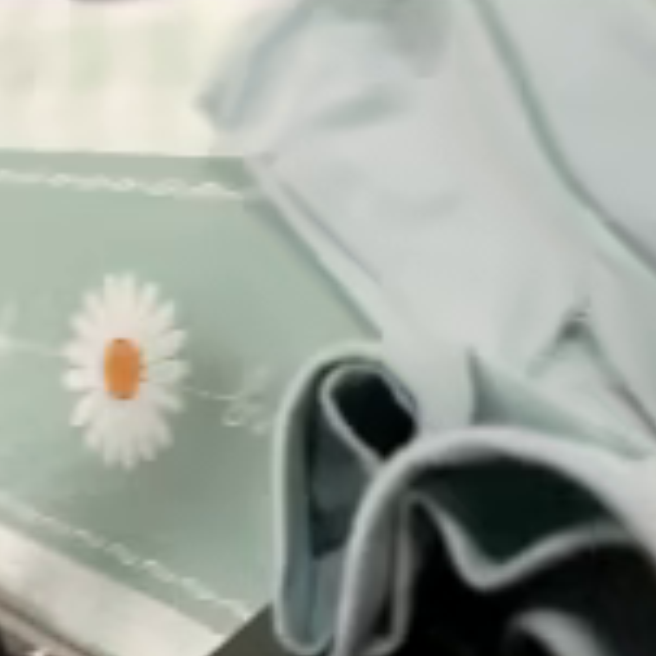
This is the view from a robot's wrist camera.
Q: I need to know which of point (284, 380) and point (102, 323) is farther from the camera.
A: The more distant is point (102, 323).
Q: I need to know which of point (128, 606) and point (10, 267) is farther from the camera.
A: The more distant is point (10, 267).
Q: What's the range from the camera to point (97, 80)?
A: Close to 0.666 m.
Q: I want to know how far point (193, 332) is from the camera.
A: Point (193, 332) sits about 0.595 m away.
